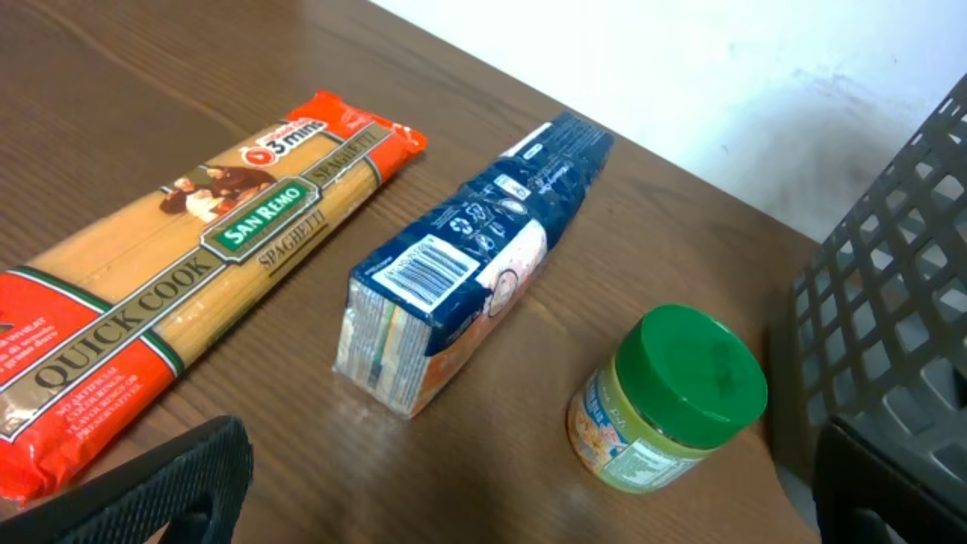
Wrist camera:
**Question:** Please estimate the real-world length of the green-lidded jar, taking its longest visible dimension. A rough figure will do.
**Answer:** 10 cm.

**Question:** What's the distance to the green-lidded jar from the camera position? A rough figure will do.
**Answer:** 21 cm.

